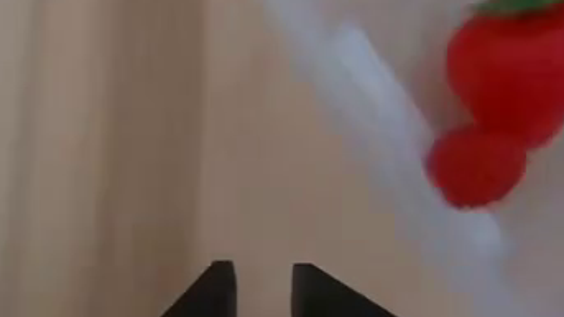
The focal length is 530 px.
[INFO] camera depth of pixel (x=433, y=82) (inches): 6.5
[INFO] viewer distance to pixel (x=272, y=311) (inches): 5.7
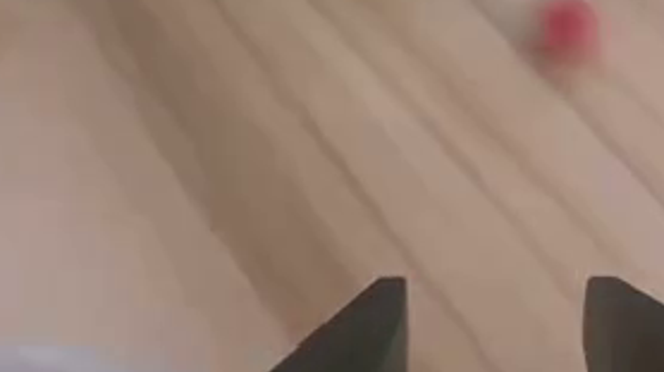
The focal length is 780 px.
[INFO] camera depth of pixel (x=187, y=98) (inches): 12.1
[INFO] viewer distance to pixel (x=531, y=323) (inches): 10.6
